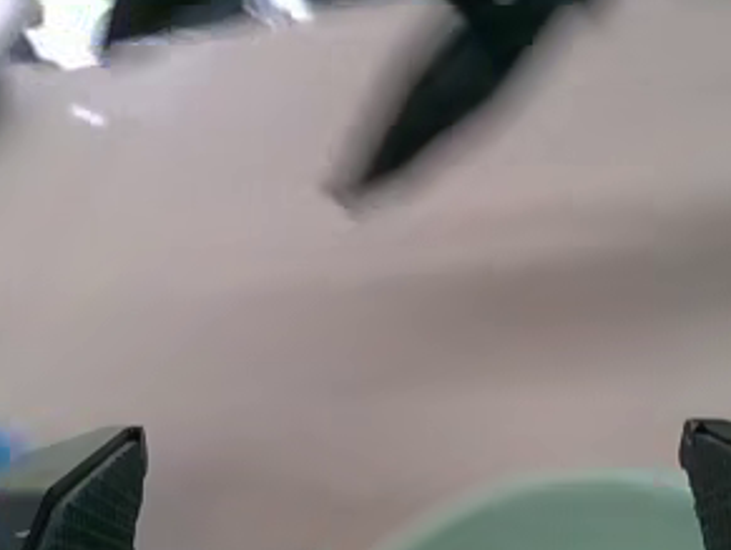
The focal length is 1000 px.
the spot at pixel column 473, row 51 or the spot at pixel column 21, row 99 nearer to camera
the spot at pixel column 473, row 51
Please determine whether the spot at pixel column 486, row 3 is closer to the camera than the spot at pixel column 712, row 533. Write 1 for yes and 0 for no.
0
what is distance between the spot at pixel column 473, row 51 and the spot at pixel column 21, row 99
about 619mm
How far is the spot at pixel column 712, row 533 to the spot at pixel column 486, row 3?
about 181mm
